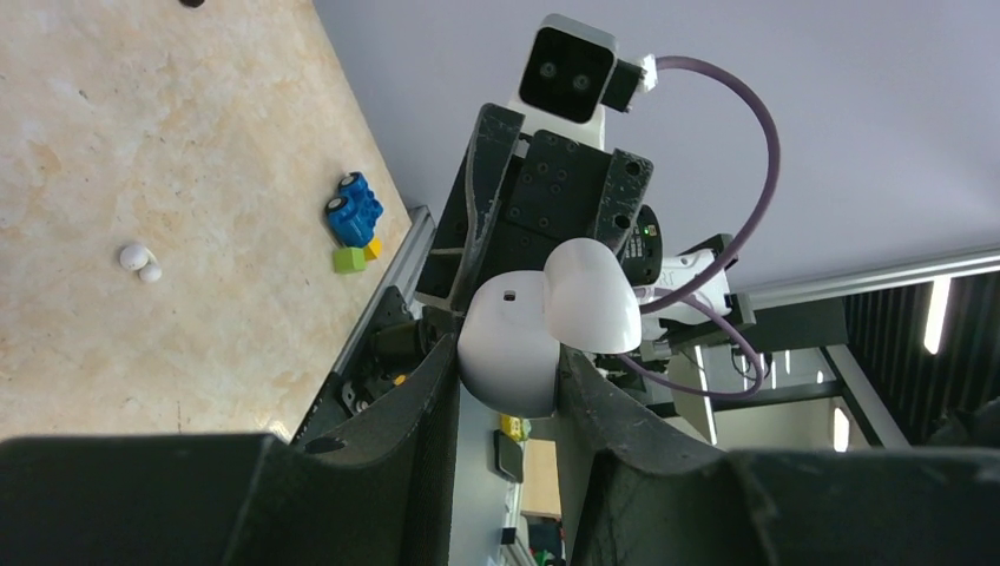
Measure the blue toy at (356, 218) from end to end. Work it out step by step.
True size ≈ 7.4 cm
Endpoints: (338, 187), (370, 240)
Size in pixels = √((370 − 338)² + (240 − 187)²) = 62 px
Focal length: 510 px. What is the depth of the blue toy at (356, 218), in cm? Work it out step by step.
Distance = focal length × true size ÷ size in pixels = 510 × 7.4 ÷ 62 = 60.9 cm
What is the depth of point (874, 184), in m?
0.735
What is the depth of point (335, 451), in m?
0.070
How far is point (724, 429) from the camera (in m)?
4.600
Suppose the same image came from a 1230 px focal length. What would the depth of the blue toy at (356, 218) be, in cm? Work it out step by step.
Distance = focal length × true size ÷ size in pixels = 1230 × 7.4 ÷ 62 = 146.8 cm
